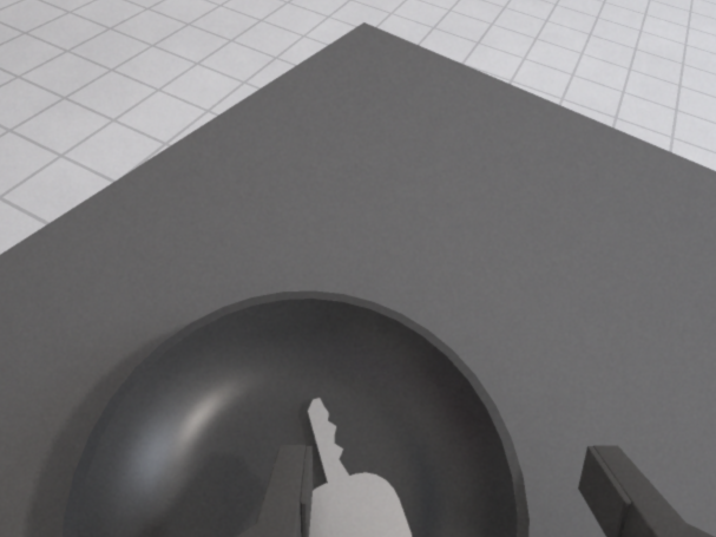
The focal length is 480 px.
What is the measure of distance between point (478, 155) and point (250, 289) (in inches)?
5.30

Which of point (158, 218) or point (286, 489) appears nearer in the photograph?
point (286, 489)

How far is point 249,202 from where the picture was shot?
205 millimetres

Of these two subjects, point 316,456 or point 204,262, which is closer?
point 316,456

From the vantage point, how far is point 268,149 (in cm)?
22.7

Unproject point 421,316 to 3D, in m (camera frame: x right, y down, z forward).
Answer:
(0.024, 0.018, 0.180)

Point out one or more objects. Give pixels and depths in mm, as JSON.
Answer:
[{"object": "key", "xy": [352, 499], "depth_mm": 132}, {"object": "bowl", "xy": [257, 398], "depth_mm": 150}]

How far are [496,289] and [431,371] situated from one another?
58 mm

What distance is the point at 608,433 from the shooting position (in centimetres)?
16.0

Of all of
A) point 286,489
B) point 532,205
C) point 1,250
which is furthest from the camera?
point 532,205

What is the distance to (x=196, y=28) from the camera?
28.7cm

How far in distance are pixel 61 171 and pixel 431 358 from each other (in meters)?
0.17

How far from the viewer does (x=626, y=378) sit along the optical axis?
174mm

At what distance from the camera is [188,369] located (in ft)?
0.46

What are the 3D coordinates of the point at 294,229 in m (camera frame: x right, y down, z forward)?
(-0.026, -0.016, 0.199)

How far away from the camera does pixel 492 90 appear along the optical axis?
0.915 feet

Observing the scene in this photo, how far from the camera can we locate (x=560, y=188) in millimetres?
233

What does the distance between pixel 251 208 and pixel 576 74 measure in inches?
8.87
